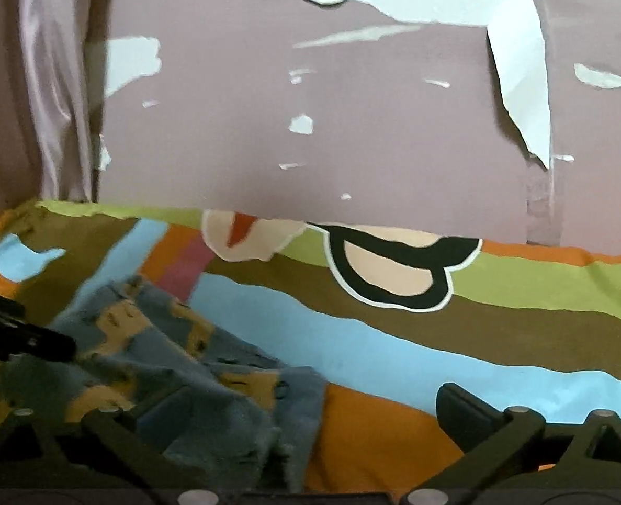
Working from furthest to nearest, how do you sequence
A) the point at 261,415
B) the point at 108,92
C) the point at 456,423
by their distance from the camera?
the point at 108,92, the point at 261,415, the point at 456,423

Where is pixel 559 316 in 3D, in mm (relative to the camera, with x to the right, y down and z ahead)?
(201, 47, 268)

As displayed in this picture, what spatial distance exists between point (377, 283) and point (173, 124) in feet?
1.133

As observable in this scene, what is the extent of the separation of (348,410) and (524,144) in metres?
0.324

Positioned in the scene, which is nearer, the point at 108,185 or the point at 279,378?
the point at 279,378

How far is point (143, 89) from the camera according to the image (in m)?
0.469

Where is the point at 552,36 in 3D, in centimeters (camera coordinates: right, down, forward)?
(24.0, -22.6, 29.5)

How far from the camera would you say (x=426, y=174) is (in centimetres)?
40.9

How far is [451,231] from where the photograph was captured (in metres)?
0.425

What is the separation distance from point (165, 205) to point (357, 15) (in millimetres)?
365

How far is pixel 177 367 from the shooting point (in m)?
0.210

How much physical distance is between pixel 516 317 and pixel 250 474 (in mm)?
234

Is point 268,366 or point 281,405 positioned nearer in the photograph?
point 281,405

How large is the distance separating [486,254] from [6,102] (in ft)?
2.349

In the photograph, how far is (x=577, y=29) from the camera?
280 millimetres

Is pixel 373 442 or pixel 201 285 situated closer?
pixel 373 442

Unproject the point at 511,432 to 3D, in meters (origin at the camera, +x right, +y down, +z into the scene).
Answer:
(0.046, 0.040, 0.073)

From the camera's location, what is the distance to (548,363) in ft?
0.755

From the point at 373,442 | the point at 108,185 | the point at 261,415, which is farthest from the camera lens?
the point at 108,185

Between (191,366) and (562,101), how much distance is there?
41.3 centimetres

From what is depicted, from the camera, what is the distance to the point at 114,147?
52.5 centimetres

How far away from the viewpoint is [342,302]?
30.6 centimetres

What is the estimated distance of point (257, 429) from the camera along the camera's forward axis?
0.544ft
